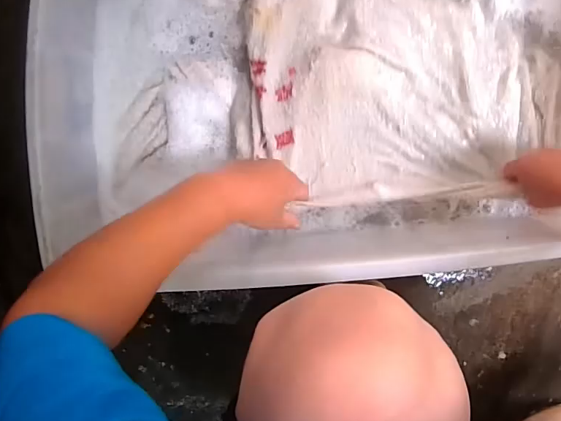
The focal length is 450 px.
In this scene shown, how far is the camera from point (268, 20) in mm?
518

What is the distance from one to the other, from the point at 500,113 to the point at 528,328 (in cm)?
35.0

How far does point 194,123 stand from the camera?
1.855ft

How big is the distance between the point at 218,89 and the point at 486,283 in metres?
0.46

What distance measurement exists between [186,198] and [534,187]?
0.35 m

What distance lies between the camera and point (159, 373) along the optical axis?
2.309 feet

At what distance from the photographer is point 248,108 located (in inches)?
21.79

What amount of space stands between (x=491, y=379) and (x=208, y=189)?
0.55 m

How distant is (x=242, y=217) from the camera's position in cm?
43.4

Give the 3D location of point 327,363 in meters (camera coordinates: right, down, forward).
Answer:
(0.025, 0.092, 0.261)

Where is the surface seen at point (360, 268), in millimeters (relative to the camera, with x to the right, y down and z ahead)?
(81, 60, 456)

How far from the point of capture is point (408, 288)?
2.019ft

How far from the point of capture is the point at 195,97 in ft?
1.83

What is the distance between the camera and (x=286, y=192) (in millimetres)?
479

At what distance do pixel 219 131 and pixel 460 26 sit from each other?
0.33 metres

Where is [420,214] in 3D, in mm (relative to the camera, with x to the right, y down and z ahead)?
(175, 6, 545)

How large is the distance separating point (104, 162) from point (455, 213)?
1.579 ft

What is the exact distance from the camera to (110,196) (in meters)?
0.60
